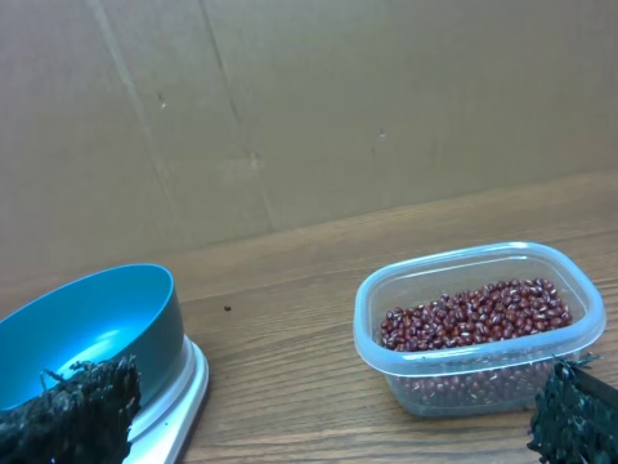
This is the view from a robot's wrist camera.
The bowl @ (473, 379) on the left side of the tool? Nope.
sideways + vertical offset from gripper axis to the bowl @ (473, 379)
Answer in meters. 0.08 m to the right and 0.12 m down.
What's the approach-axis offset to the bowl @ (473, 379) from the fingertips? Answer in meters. Roughly 0.12 m.
